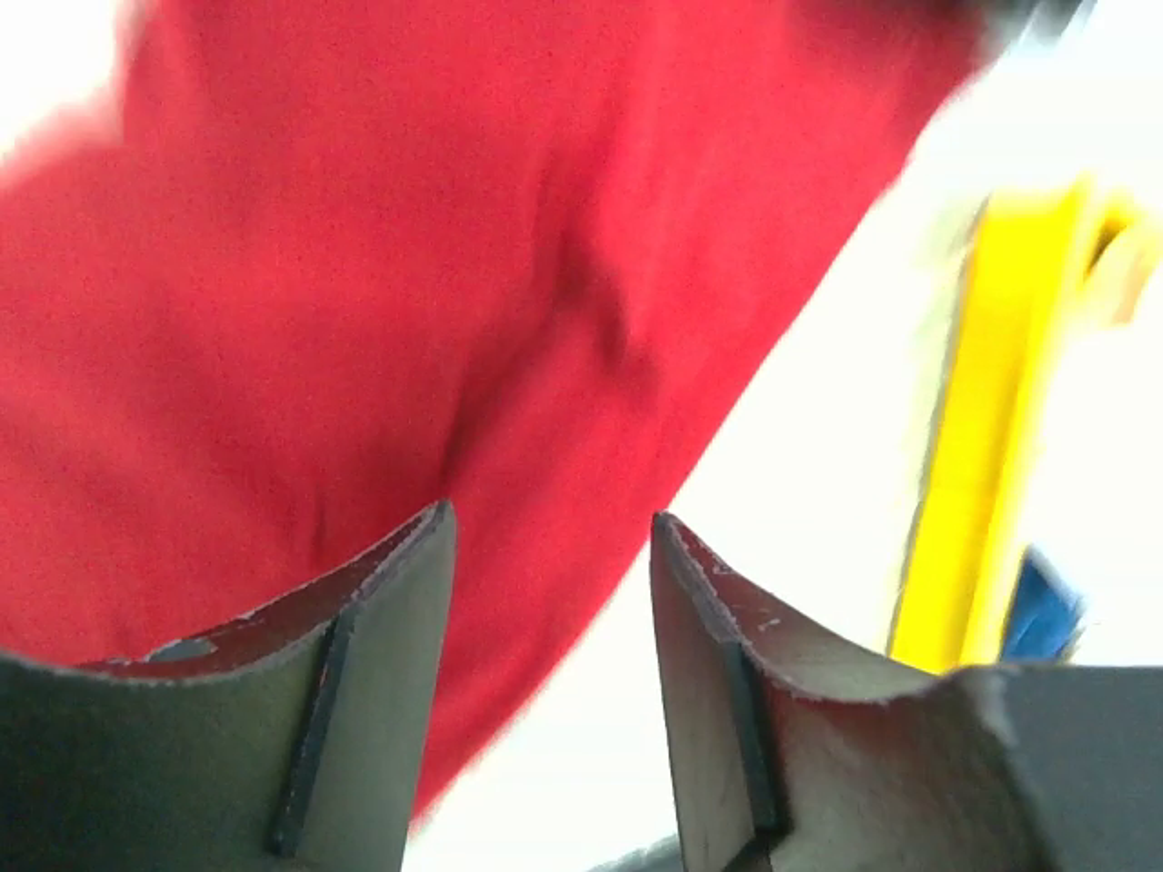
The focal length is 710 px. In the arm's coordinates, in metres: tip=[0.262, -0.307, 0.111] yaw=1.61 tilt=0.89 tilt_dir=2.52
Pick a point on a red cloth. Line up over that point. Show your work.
Red cloth: at (478, 253)
Going straight down, the gripper lands at: (381, 441)
Offset right in the picture ≈ 0.033 m
Offset up in the picture ≈ 0.059 m
Picture right, in the arm's axes = (cos(yaw), sin(yaw)) = (cos(1.61), sin(1.61)) = (-0.039, 0.999)
Picture up, in the arm's axes = (-sin(yaw), cos(yaw)) = (-0.999, -0.039)
Move = offset right × picture right + offset up × picture up = 0.033 × (-0.039, 0.999) + 0.059 × (-0.999, -0.039) = (-0.060, 0.031) m
Goal = tip + move = (0.262, -0.307) + (-0.060, 0.031) = (0.202, -0.276) m
Length of the move = √((-0.060)² + 0.031²) = 0.068 m
Lined up already (within 0.02 m)? 0.068 ≥ 0.02, so no
